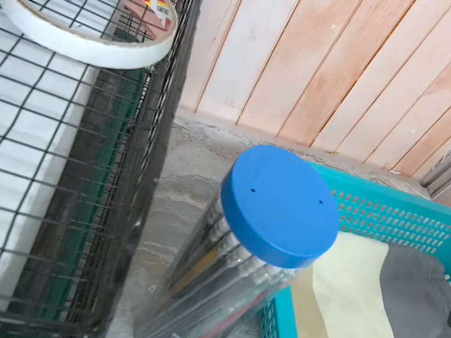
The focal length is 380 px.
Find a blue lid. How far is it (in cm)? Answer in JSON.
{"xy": [281, 210], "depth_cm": 20.1}
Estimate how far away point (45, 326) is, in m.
0.12
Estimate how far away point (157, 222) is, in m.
0.39
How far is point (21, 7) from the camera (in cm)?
16.9
